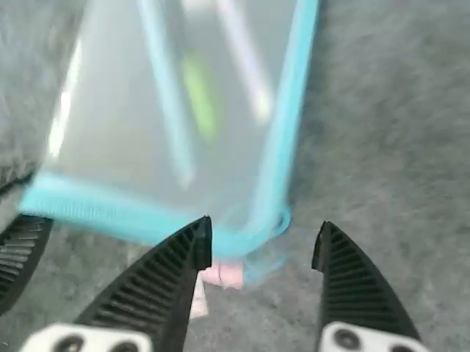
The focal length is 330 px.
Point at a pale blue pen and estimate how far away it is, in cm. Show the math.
Pixel: (165, 76)
Edges: (158, 94), (179, 89)
Size in the image = √((179 − 158)² + (94 − 89)²) = 22 px
Physical size ≈ 1.5 cm
Distance = focal length × physical size / size in the image = 330 × 1.5 / 22 = 22.5 cm
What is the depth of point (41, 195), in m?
0.161
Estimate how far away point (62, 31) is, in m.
0.231
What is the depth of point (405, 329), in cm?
8.0
